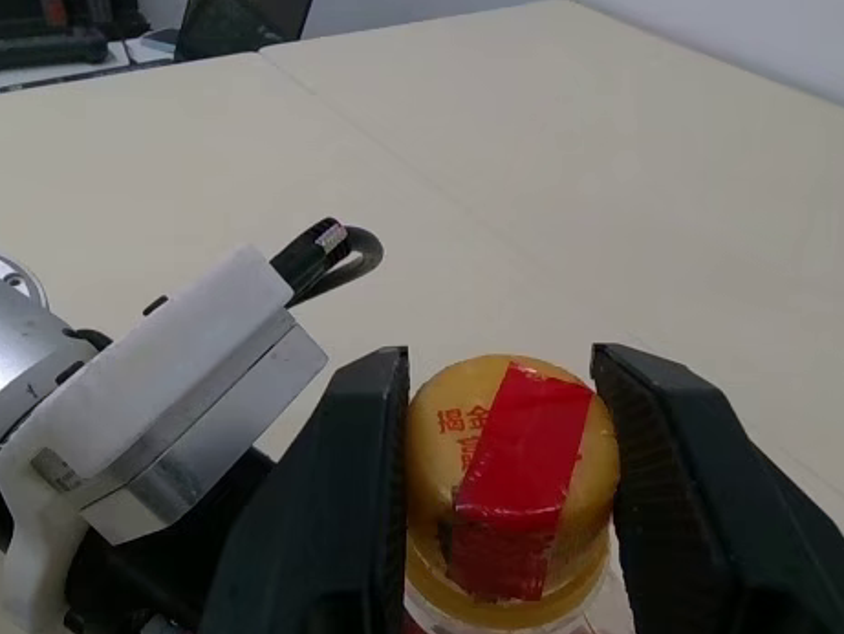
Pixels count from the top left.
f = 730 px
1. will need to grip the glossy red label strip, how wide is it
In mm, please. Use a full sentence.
The glossy red label strip is approximately 11 millimetres in width.
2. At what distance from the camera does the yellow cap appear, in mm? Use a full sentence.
The camera is separated from the yellow cap by 86 millimetres.
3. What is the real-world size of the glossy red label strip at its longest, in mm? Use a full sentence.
Judging from the image, the glossy red label strip is about 26 millimetres long.
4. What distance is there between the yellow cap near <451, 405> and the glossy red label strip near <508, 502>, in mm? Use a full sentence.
The direct distance between the yellow cap near <451, 405> and the glossy red label strip near <508, 502> works out to 14 millimetres.
